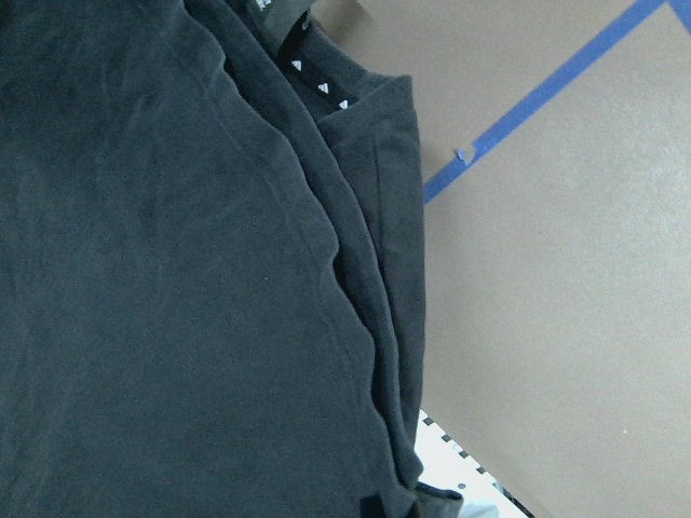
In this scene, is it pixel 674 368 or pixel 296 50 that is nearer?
pixel 296 50

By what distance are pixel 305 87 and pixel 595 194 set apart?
0.173 metres

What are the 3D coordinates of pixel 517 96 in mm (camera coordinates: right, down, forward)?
(92, -87, 269)

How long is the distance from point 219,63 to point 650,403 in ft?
1.112

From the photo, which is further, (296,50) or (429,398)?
(429,398)

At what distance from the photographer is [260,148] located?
0.251m

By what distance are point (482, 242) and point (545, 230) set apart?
37 mm

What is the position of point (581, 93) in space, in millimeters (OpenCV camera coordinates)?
(125, -87, 265)

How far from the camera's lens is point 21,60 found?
26.7 cm

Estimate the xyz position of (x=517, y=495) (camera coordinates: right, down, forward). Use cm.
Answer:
(12.7, 17.7, 37.0)

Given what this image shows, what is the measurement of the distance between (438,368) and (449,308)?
46 millimetres

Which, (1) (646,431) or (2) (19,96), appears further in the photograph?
(1) (646,431)

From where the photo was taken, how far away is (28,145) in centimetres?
28.0

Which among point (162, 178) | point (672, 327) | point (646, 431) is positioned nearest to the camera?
point (162, 178)

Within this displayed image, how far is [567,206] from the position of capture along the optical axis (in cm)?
28.9

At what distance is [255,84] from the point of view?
252mm

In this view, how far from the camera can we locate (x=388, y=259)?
0.236 meters

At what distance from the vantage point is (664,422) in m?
0.335

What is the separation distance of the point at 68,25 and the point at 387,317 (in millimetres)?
224

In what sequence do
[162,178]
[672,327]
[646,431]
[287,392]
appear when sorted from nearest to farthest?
[287,392] → [162,178] → [672,327] → [646,431]

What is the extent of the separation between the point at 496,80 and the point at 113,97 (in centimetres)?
20.5

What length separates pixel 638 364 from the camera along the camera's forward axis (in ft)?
1.054

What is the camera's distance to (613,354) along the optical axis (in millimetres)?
320
